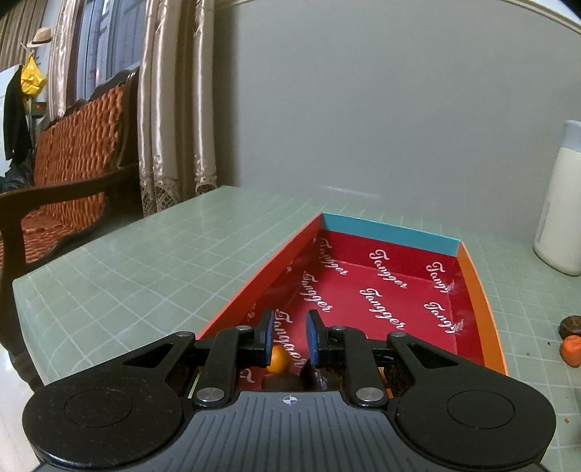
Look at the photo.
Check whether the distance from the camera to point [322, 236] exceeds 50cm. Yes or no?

no

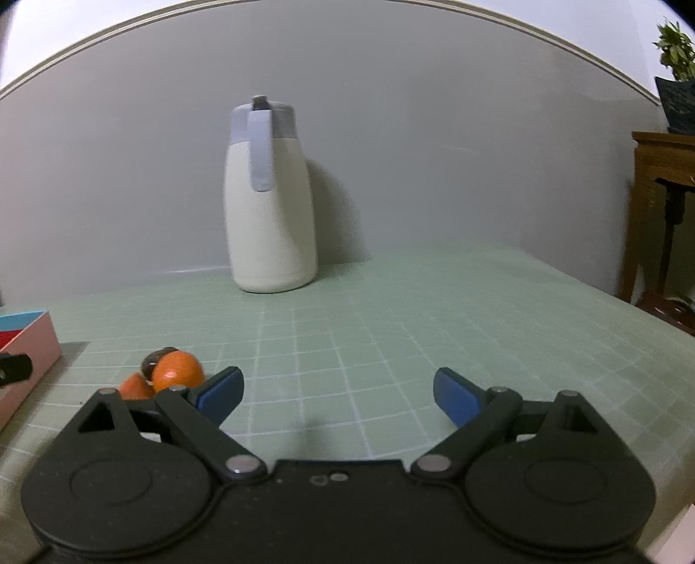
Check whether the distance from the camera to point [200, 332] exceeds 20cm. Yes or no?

yes

